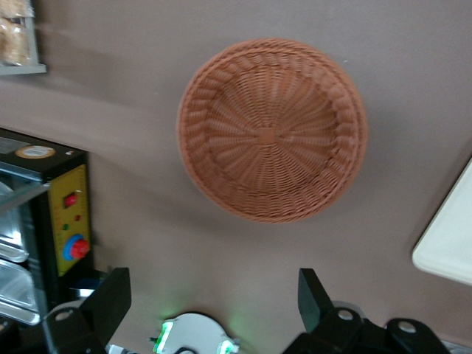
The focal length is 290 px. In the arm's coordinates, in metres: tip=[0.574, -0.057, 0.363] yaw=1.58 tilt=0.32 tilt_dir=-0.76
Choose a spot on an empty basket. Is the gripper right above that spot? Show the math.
Empty basket: pixel (272, 130)
Where the gripper would land: (276, 133)
Offset right in the image ≈ -0.007 m
Offset up in the image ≈ 0.003 m
Image right, in the arm's axes = (cos(yaw), sin(yaw)) = (cos(1.58), sin(1.58)) = (-0.009, 1.000)
Image up, in the arm's axes = (-sin(yaw), cos(yaw)) = (-1.000, -0.009)
Move = offset right × image right + offset up × image up = -0.007 × (-0.009, 1.000) + 0.003 × (-1.000, -0.009) = (-0.003, -0.007) m
New position = tip + move = (0.574, -0.057) + (-0.003, -0.007) = (0.571, -0.064) m
Distance to move = √((-0.003)² + (-0.007)²) = 0.008 m
Lined up (within 0.02 m)? 0.008 < 0.02, so yes
